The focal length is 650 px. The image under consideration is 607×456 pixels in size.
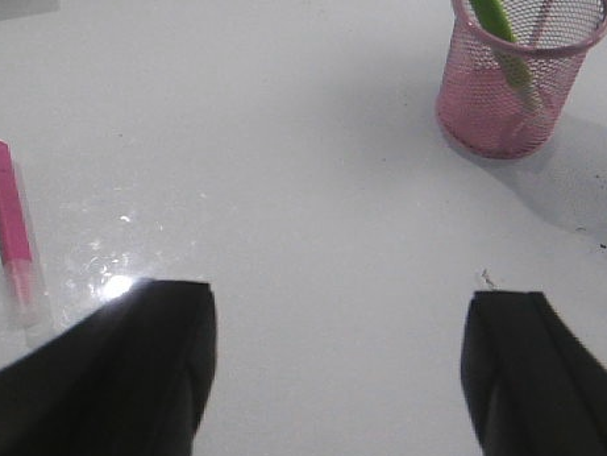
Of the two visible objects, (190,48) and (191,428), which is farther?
(190,48)

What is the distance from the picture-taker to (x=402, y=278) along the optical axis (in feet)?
1.223

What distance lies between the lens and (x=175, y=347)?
0.099m

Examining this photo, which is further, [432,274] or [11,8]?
[11,8]

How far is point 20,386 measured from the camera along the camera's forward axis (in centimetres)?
8.5

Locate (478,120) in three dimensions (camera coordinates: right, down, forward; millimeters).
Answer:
(110, -67, 400)

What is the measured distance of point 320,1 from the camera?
502 mm

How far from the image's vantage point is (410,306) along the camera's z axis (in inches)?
14.32

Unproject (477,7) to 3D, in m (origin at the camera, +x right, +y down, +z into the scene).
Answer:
(0.099, -0.125, 0.358)

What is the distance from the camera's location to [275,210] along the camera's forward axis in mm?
400

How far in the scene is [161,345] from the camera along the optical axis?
3.92 inches

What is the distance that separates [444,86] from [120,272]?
23.0 centimetres

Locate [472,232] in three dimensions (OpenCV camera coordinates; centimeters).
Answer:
(10.2, 0.3, 38.7)

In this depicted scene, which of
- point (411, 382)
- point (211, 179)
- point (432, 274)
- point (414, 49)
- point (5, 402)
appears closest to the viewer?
point (5, 402)

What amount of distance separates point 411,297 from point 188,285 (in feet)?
0.864

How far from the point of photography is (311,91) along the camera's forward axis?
0.452 metres

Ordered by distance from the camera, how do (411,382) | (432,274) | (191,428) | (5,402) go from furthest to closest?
(432,274), (411,382), (191,428), (5,402)

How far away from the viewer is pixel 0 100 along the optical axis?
45.4cm

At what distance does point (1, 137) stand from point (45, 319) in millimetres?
141

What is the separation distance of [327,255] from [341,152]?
3.05 inches

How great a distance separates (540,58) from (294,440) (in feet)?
0.777

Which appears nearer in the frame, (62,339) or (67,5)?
(62,339)
